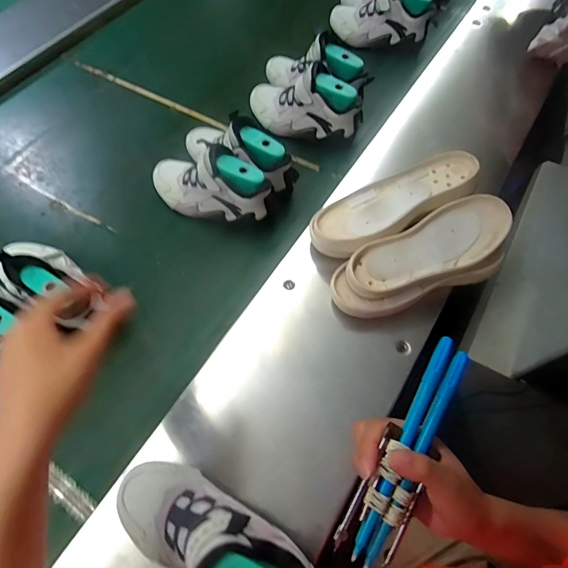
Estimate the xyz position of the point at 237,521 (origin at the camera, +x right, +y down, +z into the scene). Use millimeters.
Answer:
(-39, 200, 314)

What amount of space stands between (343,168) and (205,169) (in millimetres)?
255

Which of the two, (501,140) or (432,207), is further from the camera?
(501,140)

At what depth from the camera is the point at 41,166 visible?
0.72 m

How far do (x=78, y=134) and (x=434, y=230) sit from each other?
0.71 m

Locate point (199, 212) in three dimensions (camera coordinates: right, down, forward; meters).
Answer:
(-0.143, -0.121, 0.630)

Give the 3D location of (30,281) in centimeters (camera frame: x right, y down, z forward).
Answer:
(-32.3, -0.3, 47.5)

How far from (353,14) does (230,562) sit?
975mm

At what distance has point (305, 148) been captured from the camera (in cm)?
73.3

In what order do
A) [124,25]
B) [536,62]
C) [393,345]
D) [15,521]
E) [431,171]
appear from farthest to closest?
1. [124,25]
2. [536,62]
3. [431,171]
4. [393,345]
5. [15,521]

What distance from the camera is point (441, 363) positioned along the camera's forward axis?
282mm

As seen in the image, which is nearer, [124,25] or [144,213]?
[144,213]

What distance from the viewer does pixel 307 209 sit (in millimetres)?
655

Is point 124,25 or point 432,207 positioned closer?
point 432,207

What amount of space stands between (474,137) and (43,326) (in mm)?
935

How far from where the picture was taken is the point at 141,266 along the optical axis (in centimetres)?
60.5

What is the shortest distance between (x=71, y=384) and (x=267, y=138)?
442 millimetres

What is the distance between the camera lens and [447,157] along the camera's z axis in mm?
563

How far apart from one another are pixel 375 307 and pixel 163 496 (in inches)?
12.99

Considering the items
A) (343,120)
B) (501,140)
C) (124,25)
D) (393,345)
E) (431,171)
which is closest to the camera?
(393,345)

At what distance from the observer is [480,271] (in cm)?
50.4

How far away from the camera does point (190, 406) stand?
0.48m

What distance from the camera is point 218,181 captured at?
562 millimetres
